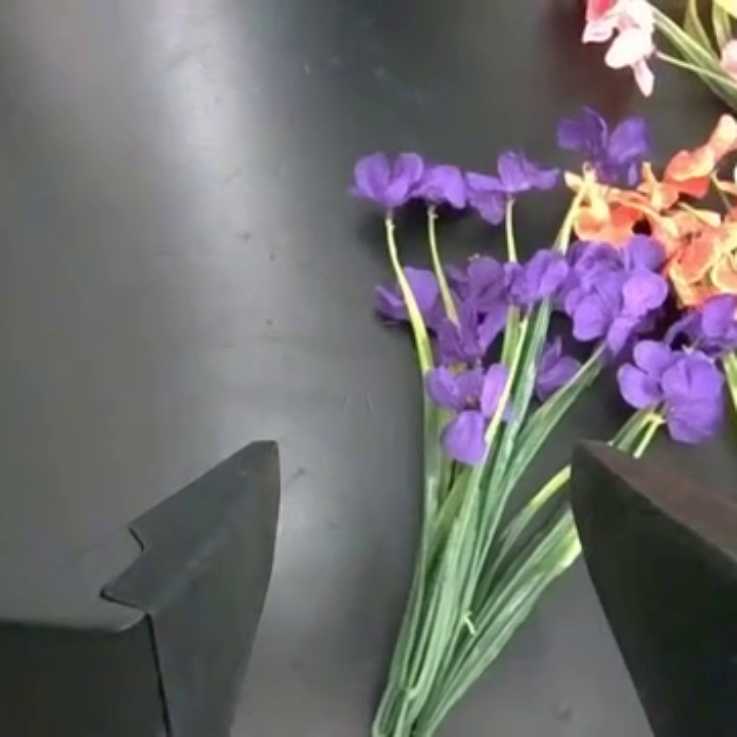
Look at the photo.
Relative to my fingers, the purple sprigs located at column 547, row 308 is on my right.
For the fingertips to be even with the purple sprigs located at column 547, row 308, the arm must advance 12.5 centimetres.
